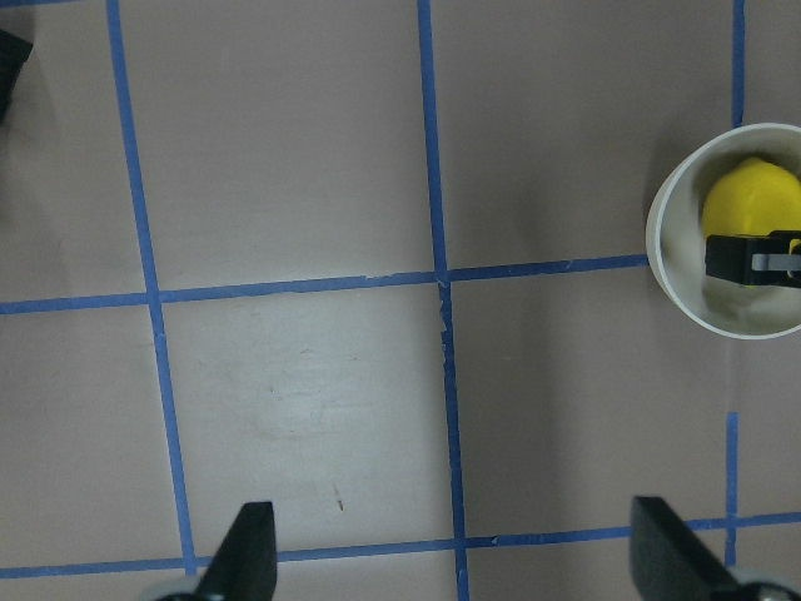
Up/down (gripper camera) from the gripper's centerline to the lemon:
up
remaining end effector advance to the lemon:
27 centimeters
the lemon lateral side vs the fingertips:
right
